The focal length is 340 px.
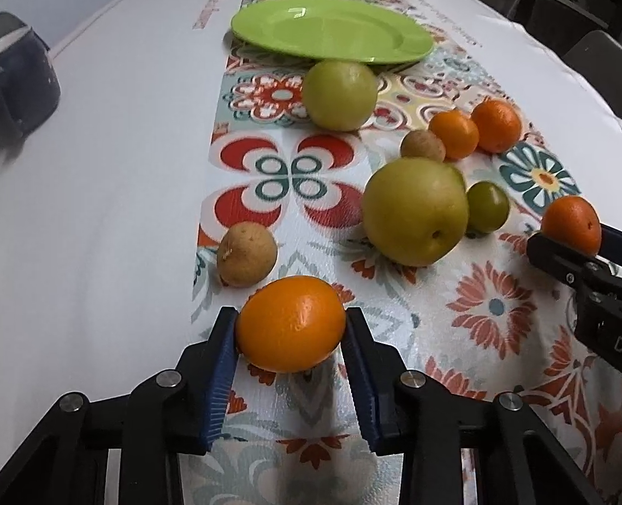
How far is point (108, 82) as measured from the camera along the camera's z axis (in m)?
0.248

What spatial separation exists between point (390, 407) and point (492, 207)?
0.434 ft

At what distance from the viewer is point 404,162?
0.457 feet

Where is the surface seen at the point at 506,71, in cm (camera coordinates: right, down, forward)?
(25.2, -22.2, 32.7)

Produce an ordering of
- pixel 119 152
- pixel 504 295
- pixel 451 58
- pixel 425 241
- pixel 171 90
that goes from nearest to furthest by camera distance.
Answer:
1. pixel 425 241
2. pixel 504 295
3. pixel 119 152
4. pixel 171 90
5. pixel 451 58

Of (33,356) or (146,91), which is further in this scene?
(146,91)

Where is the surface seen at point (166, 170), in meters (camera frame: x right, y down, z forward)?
(-0.087, -0.049, 0.186)

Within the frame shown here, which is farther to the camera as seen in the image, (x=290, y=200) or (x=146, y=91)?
(x=146, y=91)

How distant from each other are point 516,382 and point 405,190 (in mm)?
107

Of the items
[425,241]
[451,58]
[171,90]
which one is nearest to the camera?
[425,241]

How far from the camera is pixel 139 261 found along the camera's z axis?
15.2 cm

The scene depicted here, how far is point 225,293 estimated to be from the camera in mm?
147

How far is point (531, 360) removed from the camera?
0.137m

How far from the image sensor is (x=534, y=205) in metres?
0.195

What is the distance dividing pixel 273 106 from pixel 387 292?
0.156 m

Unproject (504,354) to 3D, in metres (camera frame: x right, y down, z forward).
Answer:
(0.094, 0.050, 0.139)

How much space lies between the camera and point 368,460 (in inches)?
4.43

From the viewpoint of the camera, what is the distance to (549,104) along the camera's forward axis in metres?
0.296

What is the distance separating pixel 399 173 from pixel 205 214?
100 mm

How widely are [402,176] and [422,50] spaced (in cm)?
22.7

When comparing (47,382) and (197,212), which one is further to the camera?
(197,212)

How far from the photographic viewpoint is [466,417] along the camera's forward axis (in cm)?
6.9

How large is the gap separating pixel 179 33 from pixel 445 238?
373 mm
